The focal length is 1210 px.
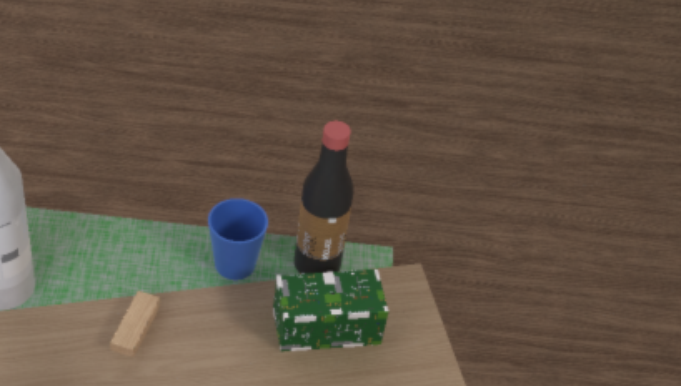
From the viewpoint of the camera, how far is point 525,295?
2.655 metres

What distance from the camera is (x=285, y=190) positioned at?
2.792m

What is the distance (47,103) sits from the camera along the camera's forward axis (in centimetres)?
290.5

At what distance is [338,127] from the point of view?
136.4 centimetres

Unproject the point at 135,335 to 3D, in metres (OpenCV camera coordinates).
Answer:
(-0.239, 0.167, 1.397)

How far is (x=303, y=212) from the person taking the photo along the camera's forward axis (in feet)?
4.716

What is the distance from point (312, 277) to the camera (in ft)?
4.672

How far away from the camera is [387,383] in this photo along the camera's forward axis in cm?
141.2

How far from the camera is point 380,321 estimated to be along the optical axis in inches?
55.68

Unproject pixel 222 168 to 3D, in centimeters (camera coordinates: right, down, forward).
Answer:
(-27.6, -5.7, 281.7)

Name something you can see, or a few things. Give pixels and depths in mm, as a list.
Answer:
- cup [237,227]: 1500 mm
